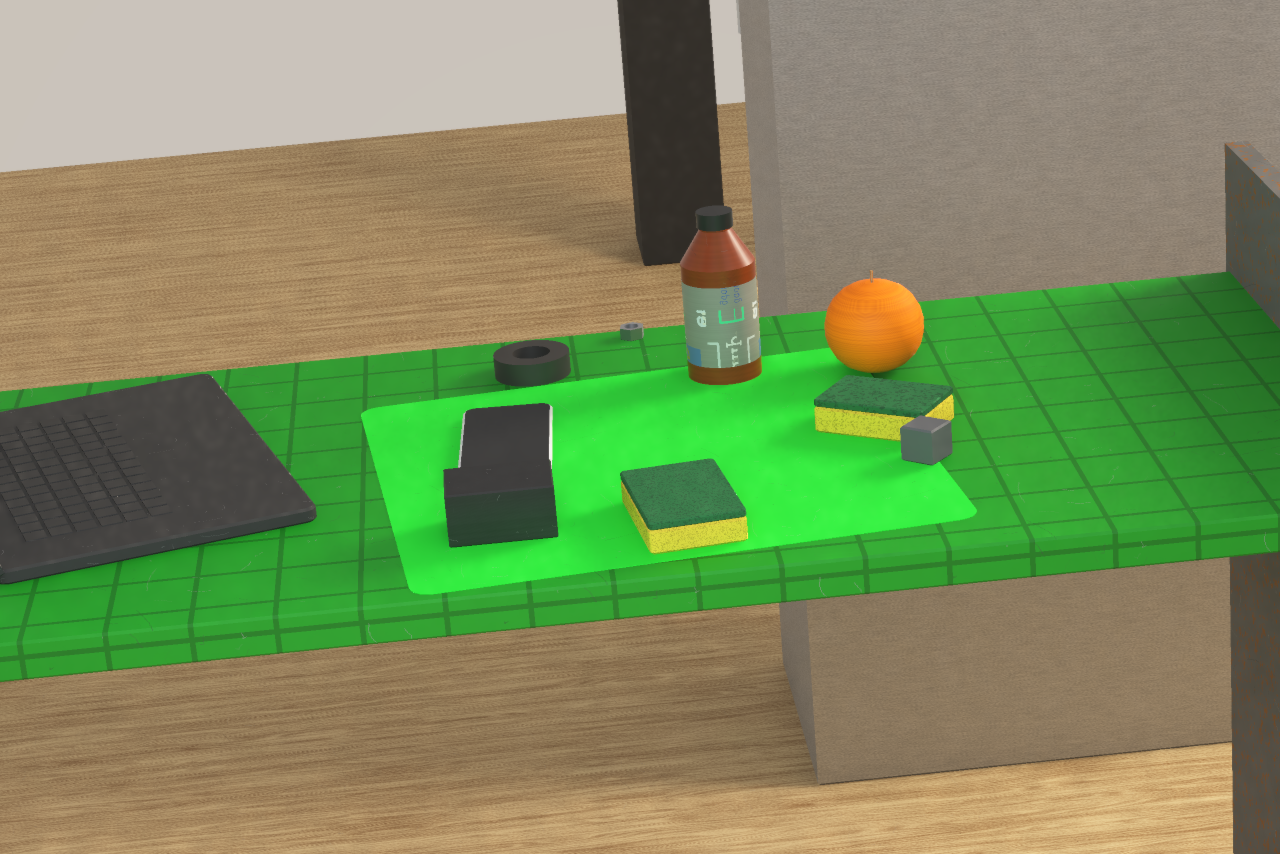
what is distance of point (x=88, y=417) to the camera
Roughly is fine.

~2.5 m

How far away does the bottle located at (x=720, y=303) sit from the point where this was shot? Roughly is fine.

~2.5 m

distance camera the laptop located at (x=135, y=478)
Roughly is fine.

~2.4 m

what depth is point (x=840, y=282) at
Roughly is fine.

~3.6 m

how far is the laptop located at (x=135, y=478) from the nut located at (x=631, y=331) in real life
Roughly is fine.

~0.5 m

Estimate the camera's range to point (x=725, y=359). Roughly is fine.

~2.5 m

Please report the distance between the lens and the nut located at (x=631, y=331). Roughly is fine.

~2.7 m

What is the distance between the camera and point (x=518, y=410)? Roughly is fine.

~2.5 m

